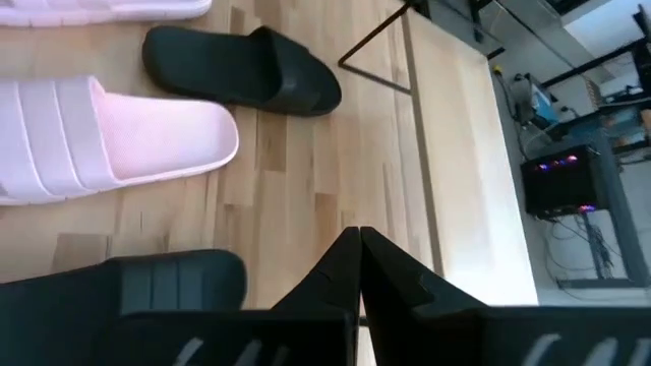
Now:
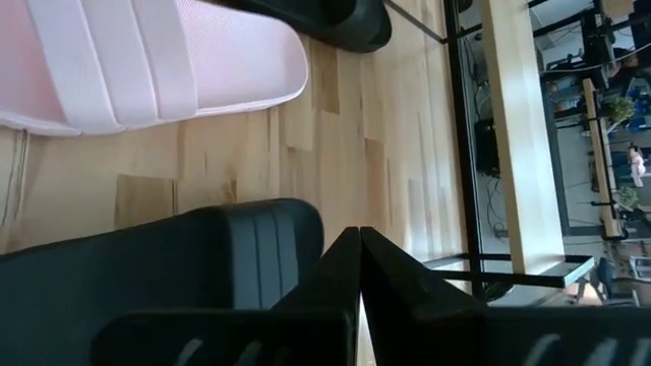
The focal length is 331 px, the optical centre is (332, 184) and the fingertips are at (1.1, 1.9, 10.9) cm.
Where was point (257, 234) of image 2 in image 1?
[154, 282]
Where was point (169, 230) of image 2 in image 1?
[79, 277]
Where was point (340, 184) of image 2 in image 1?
[282, 236]
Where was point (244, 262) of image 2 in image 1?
[136, 304]
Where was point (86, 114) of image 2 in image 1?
[22, 188]
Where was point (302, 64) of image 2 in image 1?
[233, 135]
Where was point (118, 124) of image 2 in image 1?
[52, 195]
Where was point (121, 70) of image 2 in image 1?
[48, 156]
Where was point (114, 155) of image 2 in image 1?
[58, 217]
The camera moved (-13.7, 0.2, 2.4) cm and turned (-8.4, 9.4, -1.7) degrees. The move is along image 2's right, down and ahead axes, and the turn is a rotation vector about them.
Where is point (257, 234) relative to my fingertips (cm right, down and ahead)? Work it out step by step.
In image 1: (154, 282)
Lens distortion: small
Corrected for the turn = (154, 282) rotated by (8.4, -9.4, 1.7) degrees = (82, 232)
Shift in x = 82 - 257 = -175 px
Pixels from centre = 82 - 332 = -250 px
Depth = (focal length · move right - pixels from centre · move ahead) / shift = (331 · (-13.7) - (-250) · 2.4) / (-175) = (-4534.7 - (-600)) / (-175) = -3934.7 / (-175) = 22.5 cm
Right of the camera = (x - centre x) · depth / focal length = (257 - 332) · 22.5 / 331 = -5.1 cm
Down from the camera = (y - centre y) · depth / focal length = (234 - 184) · 22.5 / 331 = 3.4 cm
From the fingertips = (right, down, depth) - fingertips = (-5.1, 3.4, 22.5) - (1.1, 1.9, 10.9) = (-6.2, 1.5, 11.6) cm
Between the fingers? no
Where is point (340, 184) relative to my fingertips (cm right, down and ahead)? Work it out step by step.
In image 1: (282, 236)
Lens distortion: small
Corrected for the turn = (282, 236) rotated by (8.4, -9.4, 1.7) degrees = (225, 186)
Shift in x = 225 - 340 = -115 px
Pixels from centre = 225 - 332 = -107 px
Depth = (focal length · move right - pixels from centre · move ahead) / shift = (331 · (-13.7) - (-107) · 2.4) / (-115) = (-4534.7 - (-256.8)) / (-115) = -4277.9 / (-115) = 37.2 cm
Right of the camera = (x - centre x) · depth / focal length = (340 - 332) · 37.2 / 331 = 0.9 cm
Down from the camera = (y - centre y) · depth / focal length = (184 - 184) · 37.2 / 331 = 0.0 cm
From the fingertips = (right, down, depth) - fingertips = (0.9, 0.0, 37.2) - (1.1, 1.9, 10.9) = (-0.2, -1.9, 26.3) cm
Between the fingers? no
